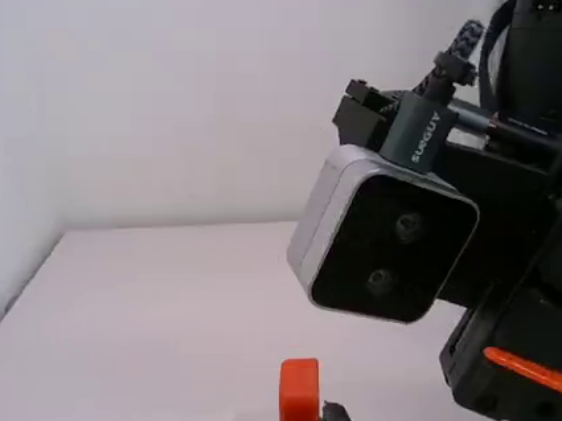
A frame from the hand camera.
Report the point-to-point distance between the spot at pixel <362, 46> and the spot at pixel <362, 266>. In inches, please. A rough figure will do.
32 inches
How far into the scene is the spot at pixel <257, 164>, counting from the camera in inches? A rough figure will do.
38 inches
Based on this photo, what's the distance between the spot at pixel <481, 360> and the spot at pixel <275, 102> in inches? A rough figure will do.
31 inches
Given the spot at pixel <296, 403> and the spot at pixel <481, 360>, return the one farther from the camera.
the spot at pixel <481, 360>
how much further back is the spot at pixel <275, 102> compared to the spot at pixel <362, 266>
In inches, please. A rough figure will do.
31 inches
